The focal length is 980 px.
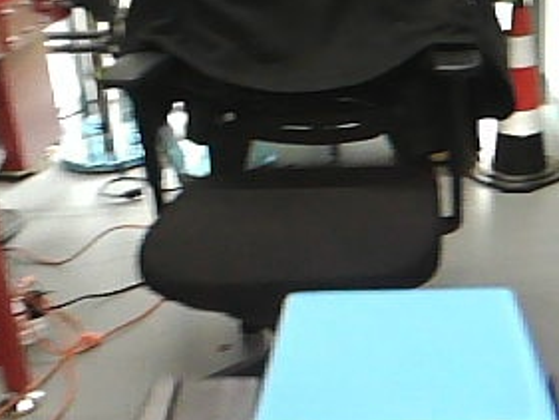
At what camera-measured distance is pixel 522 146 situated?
267.1 cm

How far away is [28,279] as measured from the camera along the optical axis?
2.41m

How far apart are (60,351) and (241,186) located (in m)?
0.64

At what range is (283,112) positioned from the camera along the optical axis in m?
1.84

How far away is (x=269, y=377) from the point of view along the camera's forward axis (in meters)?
0.10

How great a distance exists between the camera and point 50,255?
8.632 feet

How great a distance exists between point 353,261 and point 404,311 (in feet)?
4.61

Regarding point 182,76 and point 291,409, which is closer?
point 291,409

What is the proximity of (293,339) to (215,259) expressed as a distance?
4.793ft

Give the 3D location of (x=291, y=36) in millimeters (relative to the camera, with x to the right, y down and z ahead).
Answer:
(22, -316, 1798)

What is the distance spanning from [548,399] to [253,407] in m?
0.03

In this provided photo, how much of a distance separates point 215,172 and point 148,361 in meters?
0.46

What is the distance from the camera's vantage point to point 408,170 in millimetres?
1800

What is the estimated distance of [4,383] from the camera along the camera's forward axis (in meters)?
1.99

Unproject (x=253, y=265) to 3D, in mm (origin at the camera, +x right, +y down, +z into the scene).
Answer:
(-39, 86, 1536)

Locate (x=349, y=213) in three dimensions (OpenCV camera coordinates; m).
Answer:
(0.116, 0.007, 1.653)

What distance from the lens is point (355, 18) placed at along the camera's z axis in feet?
5.82

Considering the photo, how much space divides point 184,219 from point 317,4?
0.46 meters

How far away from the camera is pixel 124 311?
2330 millimetres
